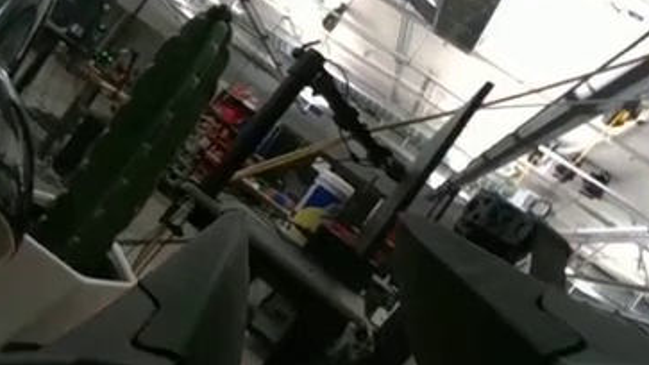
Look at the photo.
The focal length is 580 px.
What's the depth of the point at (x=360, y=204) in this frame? I'd estimate 159 cm.
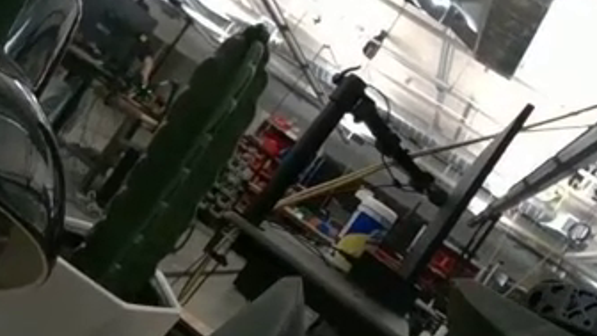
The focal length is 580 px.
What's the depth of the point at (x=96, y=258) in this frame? I'd estimate 44 cm.
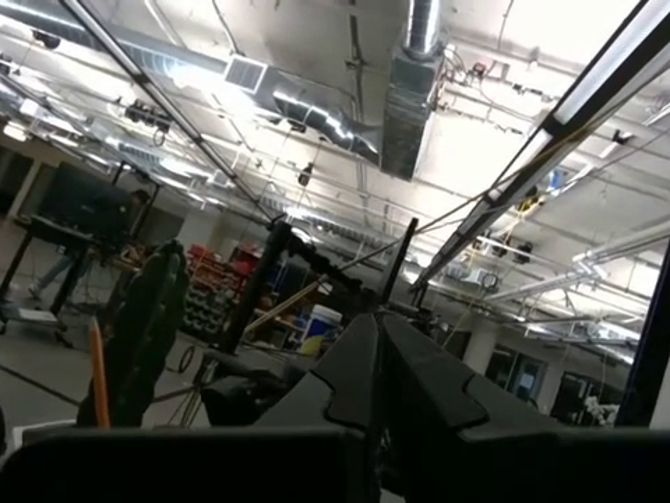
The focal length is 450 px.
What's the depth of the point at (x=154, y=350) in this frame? I'd estimate 47 cm.
